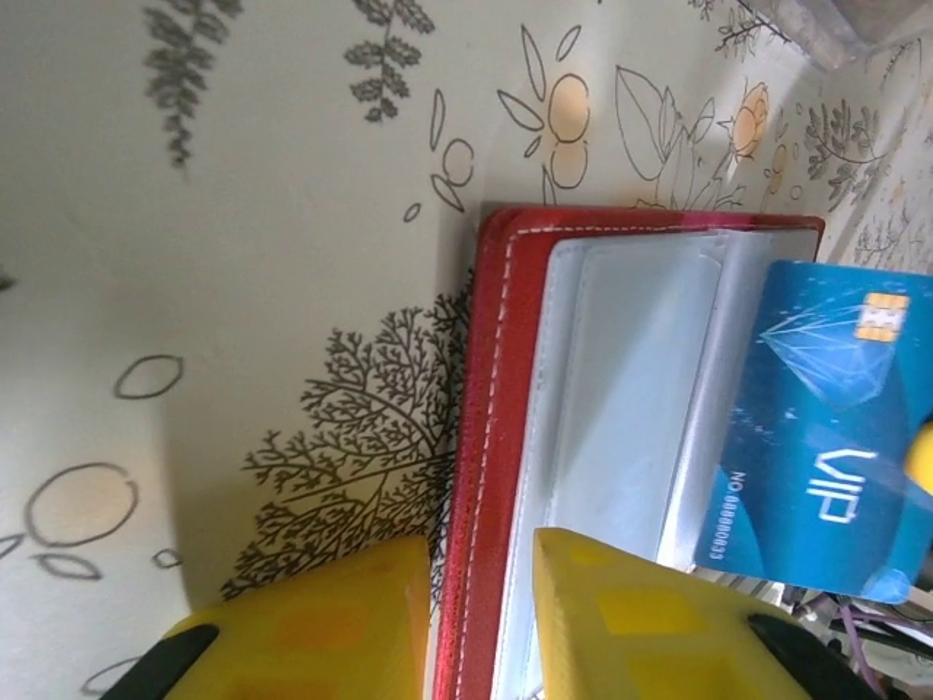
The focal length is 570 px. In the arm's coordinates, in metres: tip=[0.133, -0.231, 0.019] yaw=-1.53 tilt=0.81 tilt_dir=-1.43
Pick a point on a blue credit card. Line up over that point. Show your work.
Blue credit card: pixel (824, 439)
Going straight down, the gripper lands at: (479, 556)
Error right in the image ≈ 0.093 m
Error up in the image ≈ -0.007 m, after correcting for the viewing angle (in raw pixels, the point is above the landing spot)
Image right, in the arm's axes = (cos(yaw), sin(yaw)) = (cos(-1.53), sin(-1.53)) = (0.041, -0.999)
Image up, in the arm's axes = (-sin(yaw), cos(yaw)) = (0.999, 0.041)
Move = error right × image right + error up × image up = 0.093 × (0.041, -0.999) + (-0.007) × (0.999, 0.041) = (-0.003, -0.093) m
Target = tip + move = (0.133, -0.231) + (-0.003, -0.093) = (0.130, -0.324) m
Length of the move = √((-0.003)² + (-0.093)²) = 0.093 m
Lined up before moving (within 0.02 m)? 0.093 ≥ 0.02, so no
